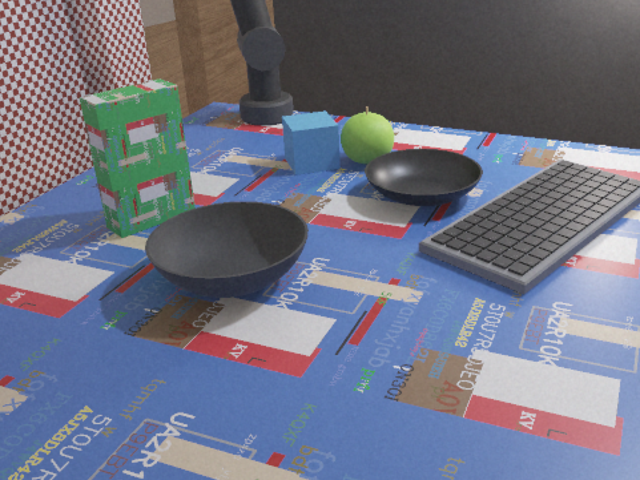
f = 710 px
Of the block at pixel (312,142) and point (365,99), the more remote from the camera is point (365,99).
The distance between the lens and the bowl at pixel (423,176) is 920mm.
As the crow flies, the bowl at pixel (423,176) to the box at pixel (139,154) is 354mm.
The range from the camera to point (258,61) is 1088mm.
The depth of the keyboard at pixel (536,224) is 765mm.
